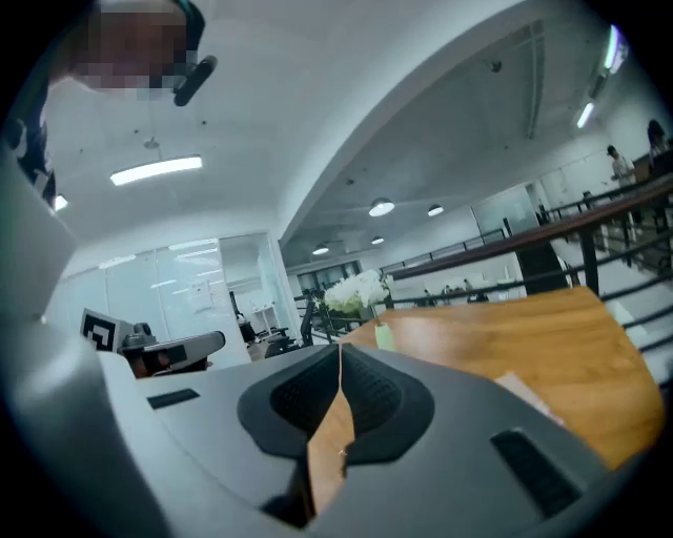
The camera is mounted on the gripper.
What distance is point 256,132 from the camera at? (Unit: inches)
72.8 in
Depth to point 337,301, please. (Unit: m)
0.390 m
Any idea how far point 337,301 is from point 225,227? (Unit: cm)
306.7 cm
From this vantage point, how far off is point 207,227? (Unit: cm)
234.9 cm
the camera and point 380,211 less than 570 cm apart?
yes
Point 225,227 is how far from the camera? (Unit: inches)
98.6 in
